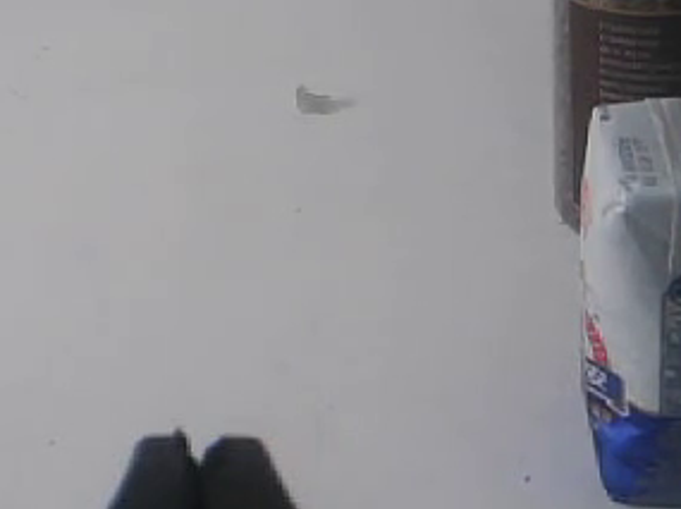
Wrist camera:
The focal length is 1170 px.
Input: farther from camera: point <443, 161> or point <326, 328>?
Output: point <443, 161>
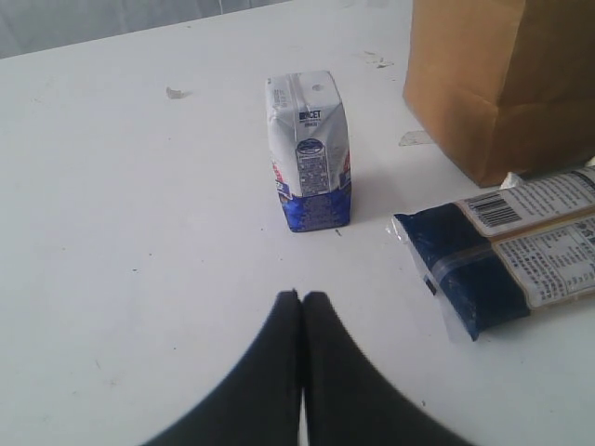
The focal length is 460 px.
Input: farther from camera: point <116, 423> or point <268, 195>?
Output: point <268, 195>
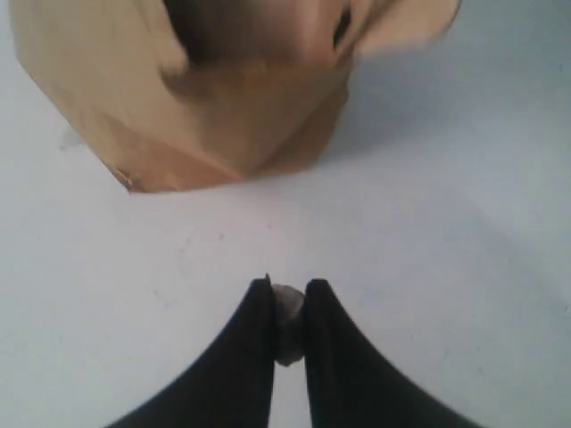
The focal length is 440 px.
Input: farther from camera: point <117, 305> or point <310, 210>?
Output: point <310, 210>
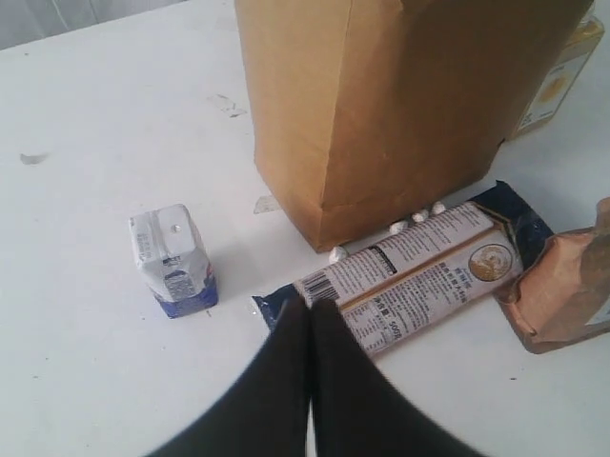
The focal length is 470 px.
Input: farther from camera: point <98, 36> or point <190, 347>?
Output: point <98, 36>
